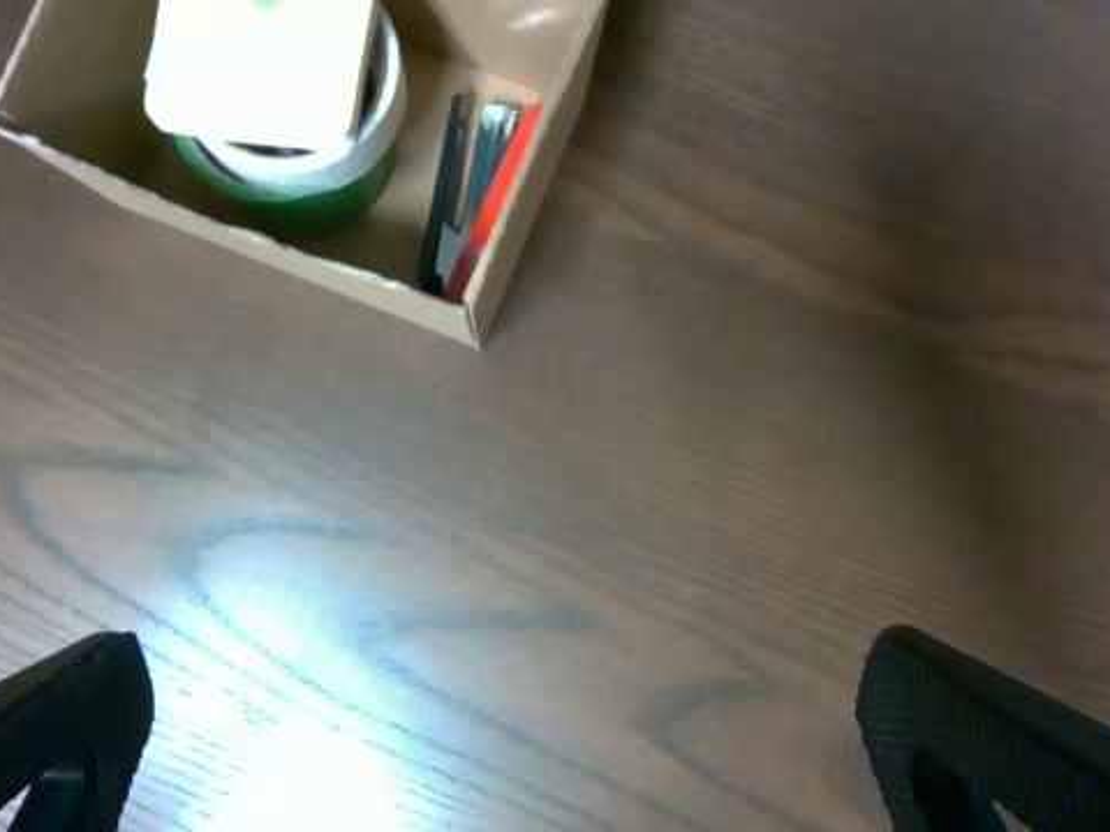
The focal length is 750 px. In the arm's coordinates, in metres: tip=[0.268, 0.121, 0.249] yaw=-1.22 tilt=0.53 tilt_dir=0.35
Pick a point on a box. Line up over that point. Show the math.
Box: at (509, 49)
Going straight down, the gripper lands at: (501, 545)
Error right in the picture: about 0.003 m
Error up in the picture: about 0.226 m
Picture right, in the arm's axes = (cos(yaw), sin(yaw)) = (cos(-1.22), sin(-1.22)) = (0.344, -0.939)
Picture up, in the arm's axes = (-sin(yaw), cos(yaw)) = (0.939, 0.344)
Move = error right * picture right + error up * picture up = 0.003 * (0.344, -0.939) + 0.226 * (0.939, 0.344) = (0.213, 0.075) m
Target = tip + move = (0.268, 0.121) + (0.213, 0.075) = (0.481, 0.196) m
Distance to move = sqrt(0.213^2 + 0.075^2) = 0.226 m
Already lined up (within 0.02 m)? 0.226 >= 0.02, so no
